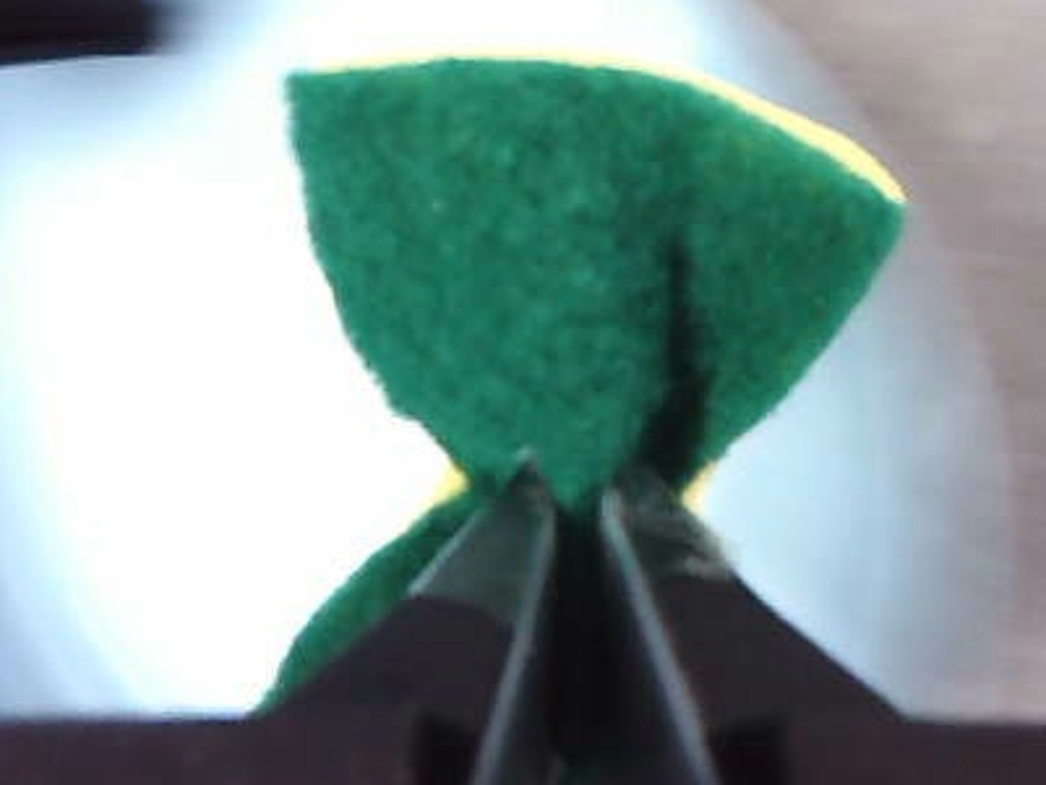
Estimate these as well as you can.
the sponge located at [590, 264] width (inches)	2.5
